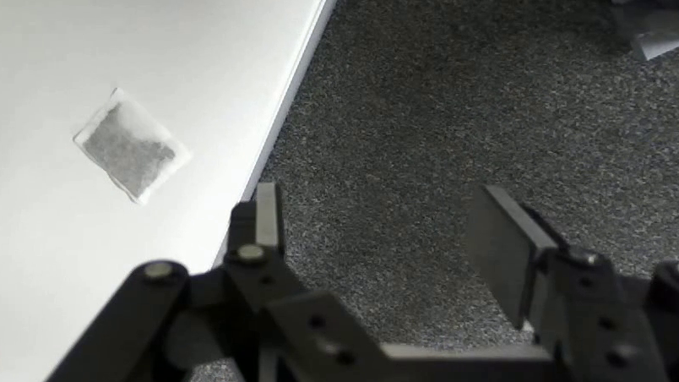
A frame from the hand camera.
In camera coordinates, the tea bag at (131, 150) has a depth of 47.8 cm.
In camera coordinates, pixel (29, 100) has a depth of 46.9 cm.
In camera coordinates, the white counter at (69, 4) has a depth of 44.0 cm.
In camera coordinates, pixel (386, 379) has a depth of 8.7 cm.
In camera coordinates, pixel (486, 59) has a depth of 139.6 cm.
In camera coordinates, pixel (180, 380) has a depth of 11.6 cm.
